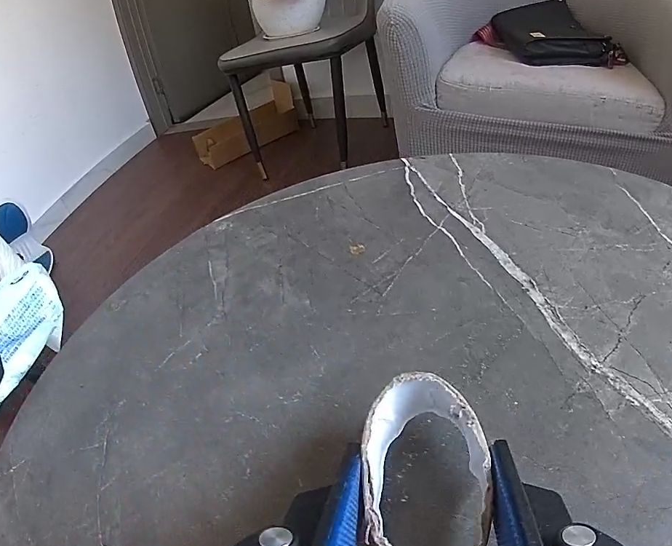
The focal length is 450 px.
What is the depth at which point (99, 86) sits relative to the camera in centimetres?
181.1

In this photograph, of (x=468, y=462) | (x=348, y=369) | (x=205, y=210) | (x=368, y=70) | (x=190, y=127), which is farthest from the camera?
(x=190, y=127)

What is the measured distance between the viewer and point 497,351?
0.506ft

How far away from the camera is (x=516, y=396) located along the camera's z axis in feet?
0.455

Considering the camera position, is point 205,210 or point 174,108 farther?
point 174,108

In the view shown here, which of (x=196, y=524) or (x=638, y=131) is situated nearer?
(x=196, y=524)

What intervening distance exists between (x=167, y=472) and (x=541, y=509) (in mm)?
132

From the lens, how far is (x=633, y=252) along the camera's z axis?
0.580 feet

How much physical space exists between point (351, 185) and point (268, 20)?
3.873ft

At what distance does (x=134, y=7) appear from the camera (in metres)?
1.782

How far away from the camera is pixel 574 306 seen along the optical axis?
0.162m

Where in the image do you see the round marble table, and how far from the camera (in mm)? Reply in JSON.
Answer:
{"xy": [573, 297], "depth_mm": 165}

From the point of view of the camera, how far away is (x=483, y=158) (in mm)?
260

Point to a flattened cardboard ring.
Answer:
(428, 494)

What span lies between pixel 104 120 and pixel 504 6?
1.800 meters

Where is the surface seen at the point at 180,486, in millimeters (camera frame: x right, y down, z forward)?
(-60, 74, 143)

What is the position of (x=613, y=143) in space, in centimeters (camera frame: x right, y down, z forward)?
(54.4, -28.7, 75.7)

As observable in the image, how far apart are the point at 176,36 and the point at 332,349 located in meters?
2.472

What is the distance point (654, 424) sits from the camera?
11.5 cm
